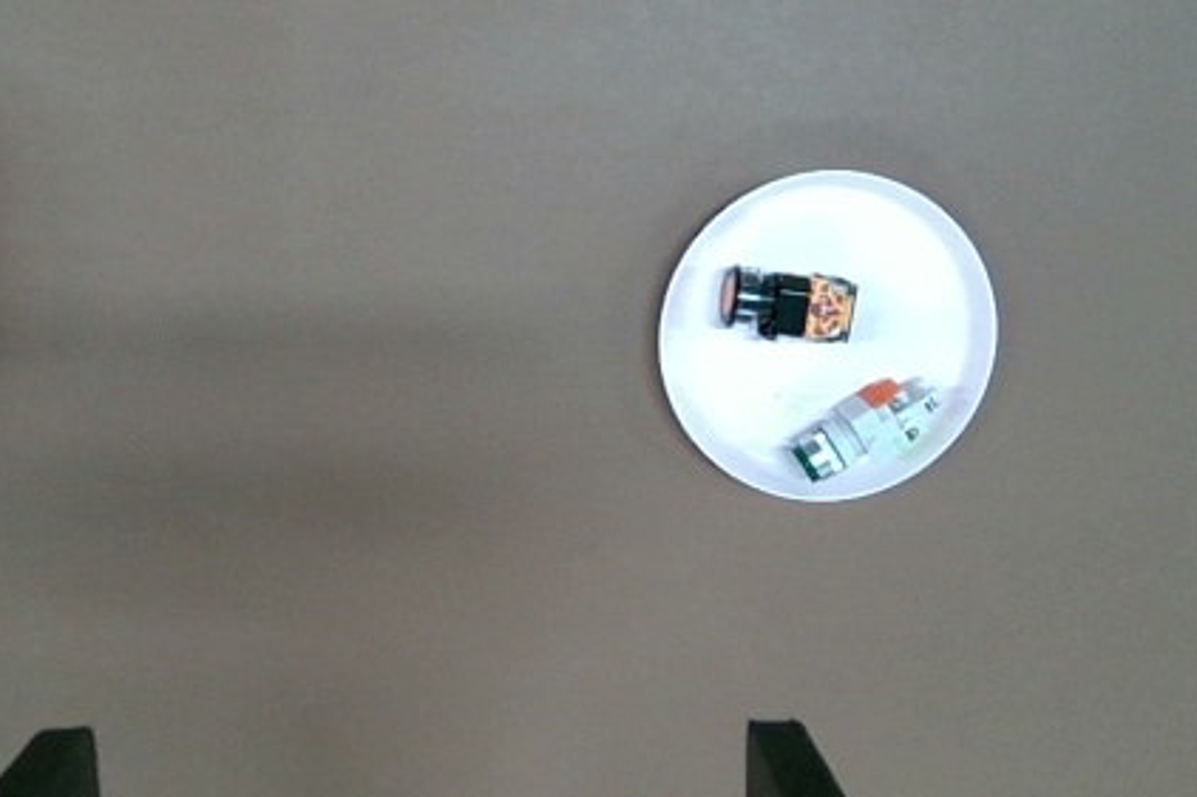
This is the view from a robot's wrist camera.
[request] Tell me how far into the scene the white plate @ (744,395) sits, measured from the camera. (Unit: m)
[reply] 0.623 m
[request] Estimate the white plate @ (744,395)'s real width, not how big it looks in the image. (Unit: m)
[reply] 0.185 m
